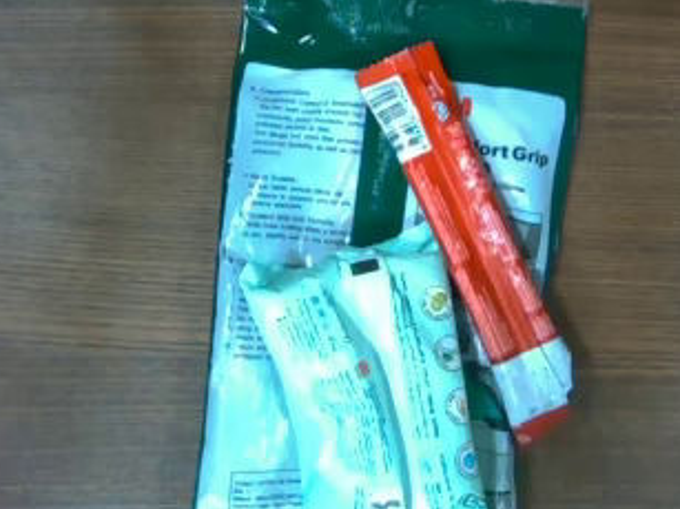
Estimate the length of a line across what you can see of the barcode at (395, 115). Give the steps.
True size ≈ 3.1 cm
Edge pixels: (380, 83), (414, 155)
Size in the image = √((414 − 380)² + (155 − 83)²) = 80 px
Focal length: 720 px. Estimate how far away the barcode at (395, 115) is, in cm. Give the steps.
Depth = focal length × true size ÷ size in the image = 720 × 3.1 ÷ 80 = 27.9 cm
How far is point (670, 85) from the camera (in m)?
0.31
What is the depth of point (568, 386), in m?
0.27
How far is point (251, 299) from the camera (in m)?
0.25
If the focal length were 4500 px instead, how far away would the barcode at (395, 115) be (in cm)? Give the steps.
Depth = focal length × true size ÷ size in the image = 4500 × 3.1 ÷ 80 = 174.4 cm
